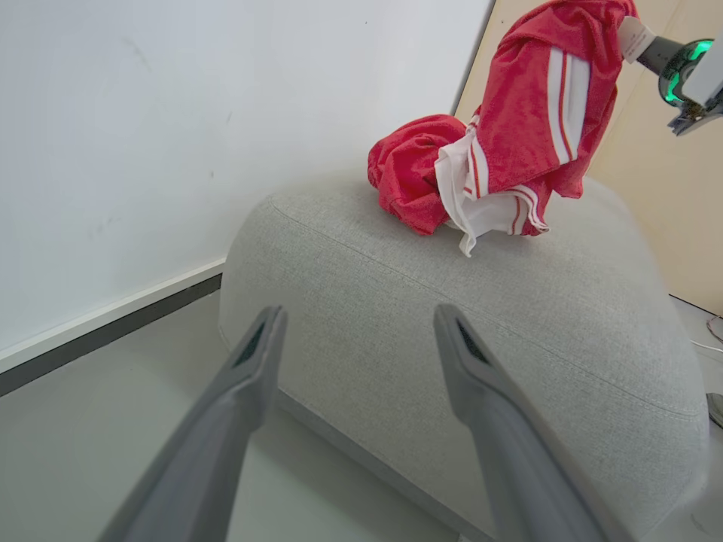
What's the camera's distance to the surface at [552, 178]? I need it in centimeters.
35.8 centimeters

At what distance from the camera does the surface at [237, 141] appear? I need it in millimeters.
651 millimeters

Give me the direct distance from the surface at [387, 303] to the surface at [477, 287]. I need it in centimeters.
9.0 centimeters

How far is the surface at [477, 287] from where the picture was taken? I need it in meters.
0.365 meters

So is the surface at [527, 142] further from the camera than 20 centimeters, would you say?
yes

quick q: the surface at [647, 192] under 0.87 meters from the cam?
no

